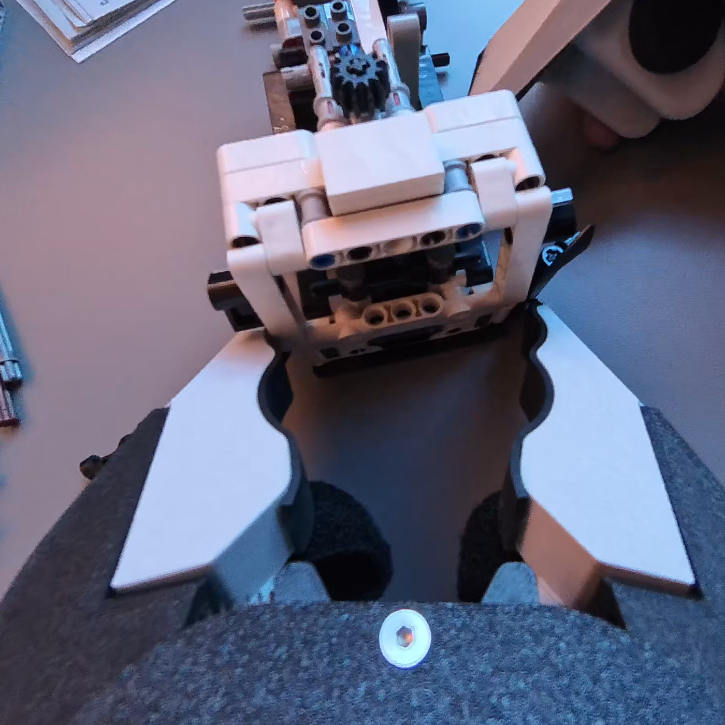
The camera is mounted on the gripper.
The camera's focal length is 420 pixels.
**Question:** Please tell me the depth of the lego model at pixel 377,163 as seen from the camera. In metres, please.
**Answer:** Approximately 0.083 m.

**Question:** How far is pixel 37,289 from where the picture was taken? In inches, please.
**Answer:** Approximately 6.6 in.

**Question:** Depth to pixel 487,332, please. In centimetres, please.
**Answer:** Approximately 14.4 cm.

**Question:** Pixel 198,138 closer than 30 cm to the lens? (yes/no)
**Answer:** Yes.

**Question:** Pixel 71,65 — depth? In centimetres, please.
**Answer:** Approximately 18.7 cm.

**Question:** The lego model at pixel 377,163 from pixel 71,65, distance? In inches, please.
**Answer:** Approximately 7.2 in.

